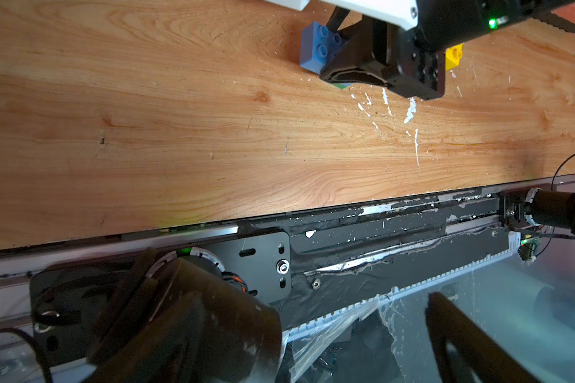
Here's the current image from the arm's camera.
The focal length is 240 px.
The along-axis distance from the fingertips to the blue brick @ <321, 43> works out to 19.1 cm.
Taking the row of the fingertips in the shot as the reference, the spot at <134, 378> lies below it.
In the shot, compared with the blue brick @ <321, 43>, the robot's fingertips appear lower.
